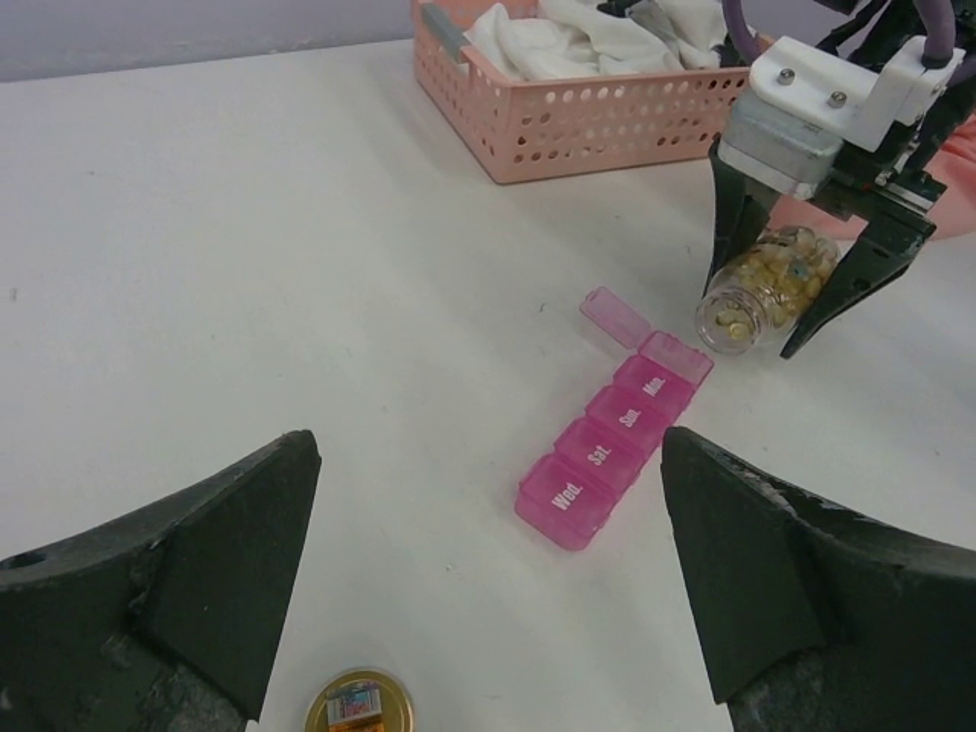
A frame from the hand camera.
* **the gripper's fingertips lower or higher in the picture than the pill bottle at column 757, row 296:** lower
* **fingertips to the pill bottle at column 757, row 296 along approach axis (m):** 0.143
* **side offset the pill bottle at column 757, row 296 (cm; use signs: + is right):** 13.9
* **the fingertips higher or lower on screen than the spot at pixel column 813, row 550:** higher
